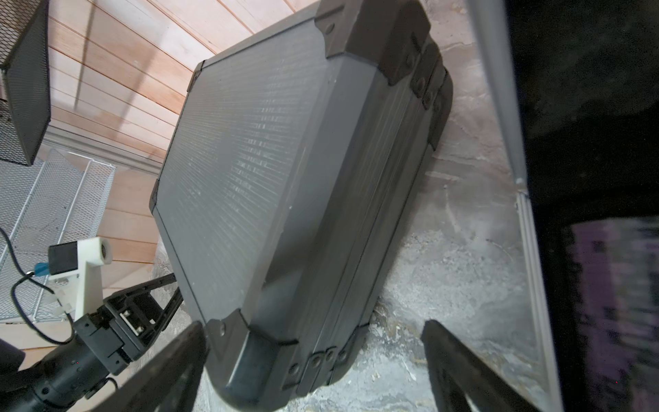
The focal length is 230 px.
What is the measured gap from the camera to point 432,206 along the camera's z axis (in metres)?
0.16

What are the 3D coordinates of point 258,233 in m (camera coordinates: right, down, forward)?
(-0.030, 0.014, 0.118)

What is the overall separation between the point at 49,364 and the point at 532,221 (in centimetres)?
40.3

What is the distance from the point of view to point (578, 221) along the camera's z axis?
3.37 inches

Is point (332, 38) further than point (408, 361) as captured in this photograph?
No

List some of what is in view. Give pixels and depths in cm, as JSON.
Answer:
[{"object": "grey case", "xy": [249, 178], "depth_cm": 13.8}, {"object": "silver case", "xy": [302, 213], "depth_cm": 10.3}]

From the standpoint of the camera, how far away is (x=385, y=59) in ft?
0.32

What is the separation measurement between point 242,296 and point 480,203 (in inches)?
5.75

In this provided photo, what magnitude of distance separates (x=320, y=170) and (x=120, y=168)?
2.460 ft

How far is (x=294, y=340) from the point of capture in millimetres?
110

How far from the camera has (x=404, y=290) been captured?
0.16m

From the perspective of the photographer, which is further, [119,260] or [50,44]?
[119,260]

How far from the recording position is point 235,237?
0.13m

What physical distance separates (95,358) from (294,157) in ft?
1.00

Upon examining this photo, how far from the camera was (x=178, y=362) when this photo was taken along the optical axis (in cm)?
7.6

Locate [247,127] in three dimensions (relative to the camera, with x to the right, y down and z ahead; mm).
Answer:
(-47, -48, 156)

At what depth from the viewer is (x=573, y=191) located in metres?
0.09
